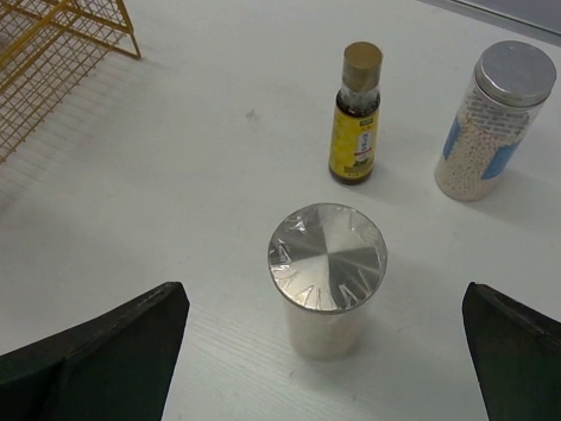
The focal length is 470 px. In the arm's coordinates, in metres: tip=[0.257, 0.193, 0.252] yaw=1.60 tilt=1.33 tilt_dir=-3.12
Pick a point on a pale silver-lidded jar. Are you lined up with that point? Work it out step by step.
Pale silver-lidded jar: at (328, 275)
Going straight down, the gripper lands at: (322, 398)
Offset right in the image: about 0.004 m
Offset up in the image: about 0.046 m
Image right, in the arm's axes = (cos(yaw), sin(yaw)) = (cos(1.60), sin(1.60)) = (-0.029, 1.000)
Image up, in the arm's axes = (-sin(yaw), cos(yaw)) = (-1.000, -0.029)
Move = offset right * image right + offset up * image up = 0.004 * (-0.029, 1.000) + 0.046 * (-1.000, -0.029) = (-0.046, 0.003) m
Target = tip + move = (0.257, 0.193) + (-0.046, 0.003) = (0.211, 0.196) m
Length of the move = sqrt((-0.046)^2 + 0.003^2) = 0.046 m
Lined up (within 0.02 m)? 0.046 >= 0.02, so no
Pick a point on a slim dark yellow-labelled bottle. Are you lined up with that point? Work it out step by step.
Slim dark yellow-labelled bottle: at (358, 115)
Going straight down, the gripper lands at: (322, 398)
Offset right in the image: about 0.029 m
Offset up in the image: about 0.201 m
Image right, in the arm's axes = (cos(yaw), sin(yaw)) = (cos(1.60), sin(1.60)) = (-0.029, 1.000)
Image up, in the arm's axes = (-sin(yaw), cos(yaw)) = (-1.000, -0.029)
Move = offset right * image right + offset up * image up = 0.029 * (-0.029, 1.000) + 0.201 * (-1.000, -0.029) = (-0.202, 0.023) m
Target = tip + move = (0.257, 0.193) + (-0.202, 0.023) = (0.055, 0.216) m
Length of the move = sqrt((-0.202)^2 + 0.023^2) = 0.203 m
Lined up (within 0.02 m)? 0.203 >= 0.02, so no
